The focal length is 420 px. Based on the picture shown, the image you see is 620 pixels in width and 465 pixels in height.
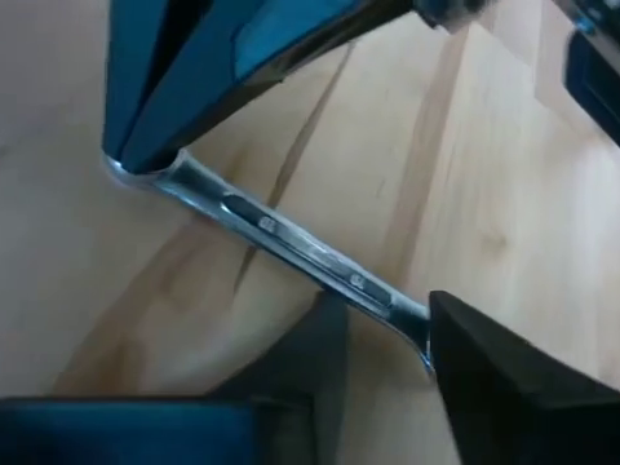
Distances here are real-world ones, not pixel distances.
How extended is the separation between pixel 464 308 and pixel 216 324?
54 millimetres

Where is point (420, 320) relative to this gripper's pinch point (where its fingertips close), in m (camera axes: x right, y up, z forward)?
(0.009, -0.004, 0.002)

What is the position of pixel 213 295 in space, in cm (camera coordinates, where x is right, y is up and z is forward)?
(-2.0, -1.3, 9.2)

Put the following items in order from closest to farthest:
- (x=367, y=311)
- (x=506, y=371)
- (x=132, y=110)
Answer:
(x=506, y=371), (x=132, y=110), (x=367, y=311)

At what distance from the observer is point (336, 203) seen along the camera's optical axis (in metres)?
0.113

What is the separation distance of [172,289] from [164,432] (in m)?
0.054

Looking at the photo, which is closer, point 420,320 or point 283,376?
point 283,376

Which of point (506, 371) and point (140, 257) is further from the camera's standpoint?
point (140, 257)

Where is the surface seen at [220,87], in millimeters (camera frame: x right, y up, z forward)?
(-16, 26, 78)

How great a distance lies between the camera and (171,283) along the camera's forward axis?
89 millimetres

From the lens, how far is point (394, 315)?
0.108 meters

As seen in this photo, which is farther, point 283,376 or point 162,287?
point 162,287

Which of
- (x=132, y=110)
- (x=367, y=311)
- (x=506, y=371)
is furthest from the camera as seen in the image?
(x=367, y=311)

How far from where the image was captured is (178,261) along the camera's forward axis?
9.0 centimetres

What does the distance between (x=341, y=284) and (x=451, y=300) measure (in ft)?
0.088

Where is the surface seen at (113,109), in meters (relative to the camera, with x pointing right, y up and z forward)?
(-0.038, 0.024, 0.085)

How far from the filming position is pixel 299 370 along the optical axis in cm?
6.6

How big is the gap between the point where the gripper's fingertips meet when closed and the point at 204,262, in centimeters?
4.8

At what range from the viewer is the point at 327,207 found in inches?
4.39

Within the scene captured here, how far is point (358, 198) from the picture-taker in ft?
0.383

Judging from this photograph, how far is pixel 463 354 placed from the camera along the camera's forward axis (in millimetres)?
77

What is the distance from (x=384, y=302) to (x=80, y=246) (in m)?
0.069

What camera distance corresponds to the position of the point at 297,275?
0.102 metres

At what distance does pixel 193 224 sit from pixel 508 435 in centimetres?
7.2

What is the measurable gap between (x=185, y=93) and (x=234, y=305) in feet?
0.144
